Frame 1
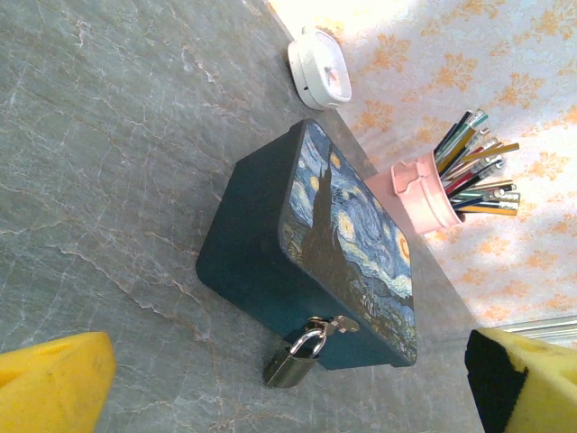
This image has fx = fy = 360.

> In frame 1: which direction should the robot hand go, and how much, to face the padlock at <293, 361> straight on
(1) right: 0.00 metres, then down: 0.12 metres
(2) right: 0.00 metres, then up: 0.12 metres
1
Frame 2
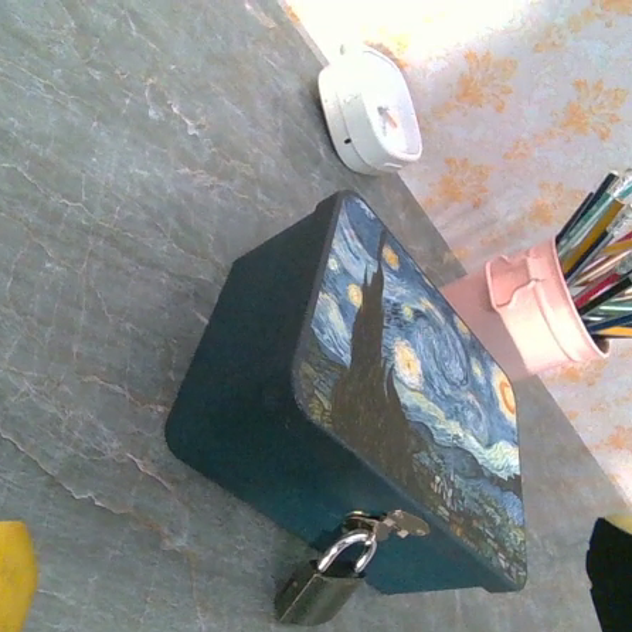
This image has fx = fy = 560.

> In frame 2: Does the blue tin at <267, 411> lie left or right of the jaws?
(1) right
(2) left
2
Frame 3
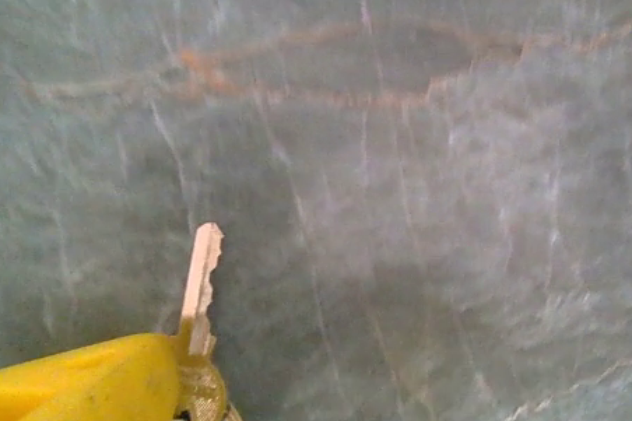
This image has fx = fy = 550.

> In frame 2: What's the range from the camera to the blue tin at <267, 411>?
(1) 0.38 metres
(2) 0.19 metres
2
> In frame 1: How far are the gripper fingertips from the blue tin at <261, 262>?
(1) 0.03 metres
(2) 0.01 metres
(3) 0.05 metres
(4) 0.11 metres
4
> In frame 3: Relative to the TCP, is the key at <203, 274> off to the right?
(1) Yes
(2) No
2
